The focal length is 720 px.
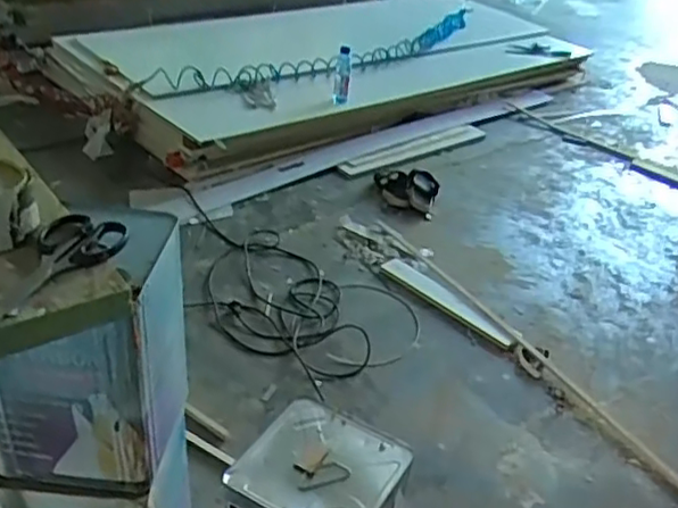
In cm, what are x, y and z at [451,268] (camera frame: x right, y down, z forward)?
(35.4, 4.7, 223.9)

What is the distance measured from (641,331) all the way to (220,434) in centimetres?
124.7

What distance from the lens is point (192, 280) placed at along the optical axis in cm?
209.5

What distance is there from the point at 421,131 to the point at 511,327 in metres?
1.17

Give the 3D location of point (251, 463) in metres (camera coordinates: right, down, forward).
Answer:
(-0.137, 0.332, 1.128)

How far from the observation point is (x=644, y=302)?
85.81 inches

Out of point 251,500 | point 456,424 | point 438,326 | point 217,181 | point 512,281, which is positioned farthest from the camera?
point 217,181

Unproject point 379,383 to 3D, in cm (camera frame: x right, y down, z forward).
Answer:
(10.3, 32.8, 179.6)

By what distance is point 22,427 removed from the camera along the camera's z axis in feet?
3.34

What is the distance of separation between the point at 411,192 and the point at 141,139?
38.88 inches

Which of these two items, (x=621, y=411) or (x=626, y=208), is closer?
(x=621, y=411)

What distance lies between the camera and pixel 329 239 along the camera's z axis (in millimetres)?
2357

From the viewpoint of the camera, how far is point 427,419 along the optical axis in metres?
1.70

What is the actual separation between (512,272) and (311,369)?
2.687 ft

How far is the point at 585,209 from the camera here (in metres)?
2.68

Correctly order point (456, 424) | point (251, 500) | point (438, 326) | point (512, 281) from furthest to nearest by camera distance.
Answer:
1. point (512, 281)
2. point (438, 326)
3. point (456, 424)
4. point (251, 500)

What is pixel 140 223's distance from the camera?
108.0 centimetres

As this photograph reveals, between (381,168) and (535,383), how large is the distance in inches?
44.39

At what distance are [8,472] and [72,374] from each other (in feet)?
0.79

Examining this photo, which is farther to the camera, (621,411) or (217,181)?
(217,181)

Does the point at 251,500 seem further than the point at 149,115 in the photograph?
No

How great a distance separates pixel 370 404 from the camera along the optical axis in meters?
1.75

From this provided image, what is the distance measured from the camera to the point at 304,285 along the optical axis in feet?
6.95
